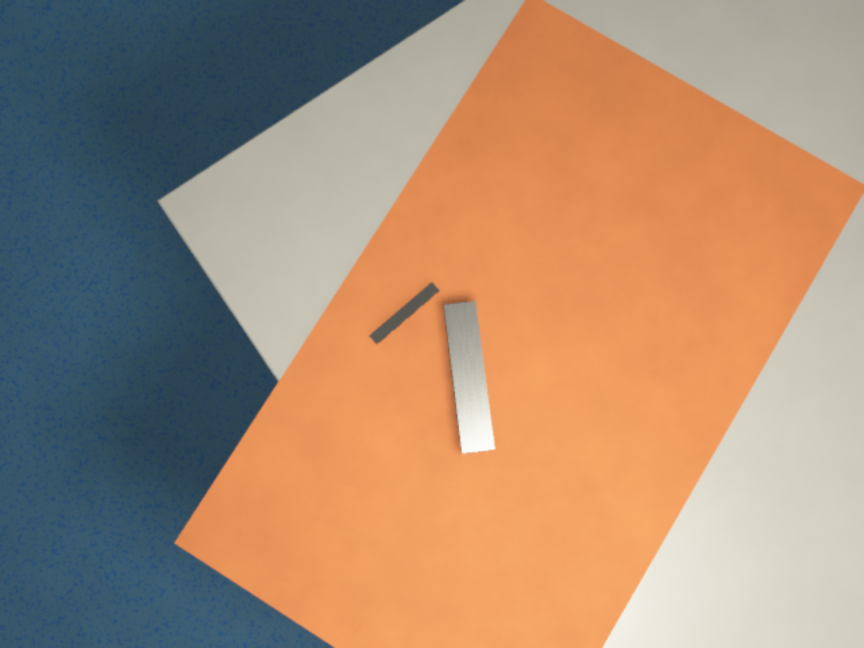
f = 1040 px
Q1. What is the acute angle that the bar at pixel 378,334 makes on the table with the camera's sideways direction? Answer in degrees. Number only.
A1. 41

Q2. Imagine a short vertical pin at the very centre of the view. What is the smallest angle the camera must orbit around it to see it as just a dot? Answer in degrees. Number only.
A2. 9

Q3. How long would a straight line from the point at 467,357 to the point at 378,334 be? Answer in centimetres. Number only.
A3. 10

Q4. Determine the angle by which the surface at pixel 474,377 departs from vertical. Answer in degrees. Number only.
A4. 90

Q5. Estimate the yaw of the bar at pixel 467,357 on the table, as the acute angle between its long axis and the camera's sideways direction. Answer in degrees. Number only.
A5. 83

